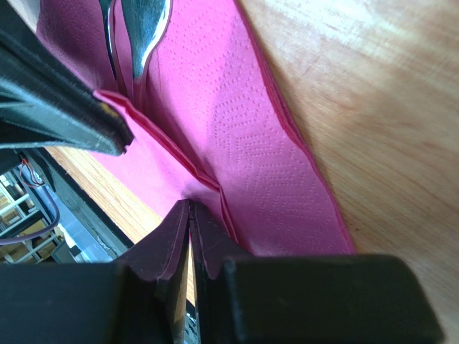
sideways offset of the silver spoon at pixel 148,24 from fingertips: 13 mm to the left
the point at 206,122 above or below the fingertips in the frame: above
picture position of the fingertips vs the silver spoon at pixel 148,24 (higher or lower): lower
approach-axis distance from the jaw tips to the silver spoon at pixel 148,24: 12 mm
